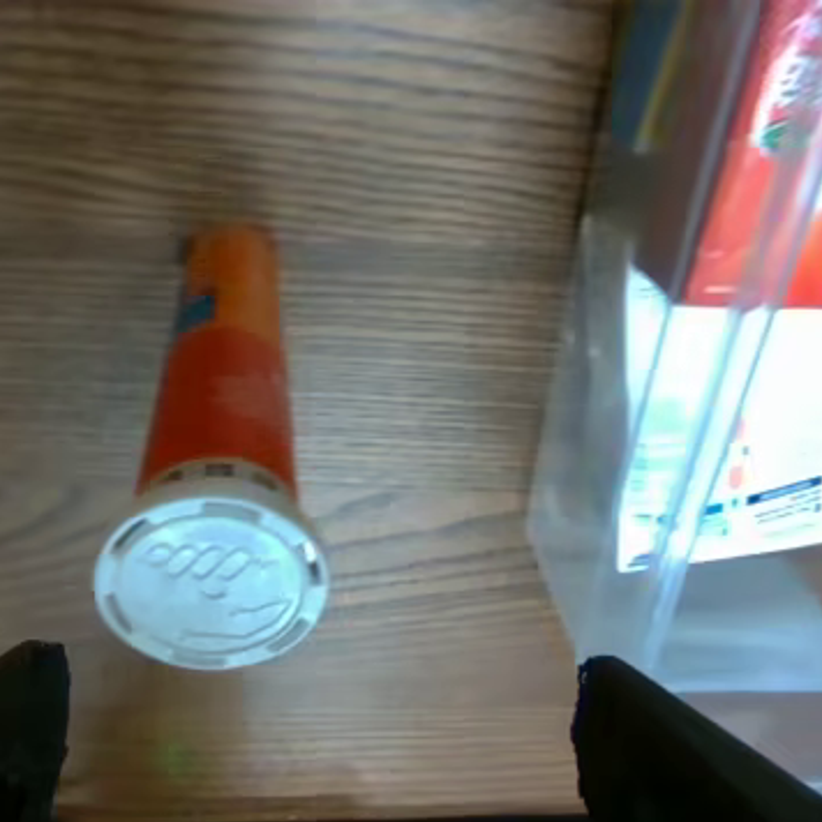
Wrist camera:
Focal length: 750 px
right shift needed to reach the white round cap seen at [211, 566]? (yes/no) No.
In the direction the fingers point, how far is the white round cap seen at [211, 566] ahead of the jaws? Roughly 15 millimetres.
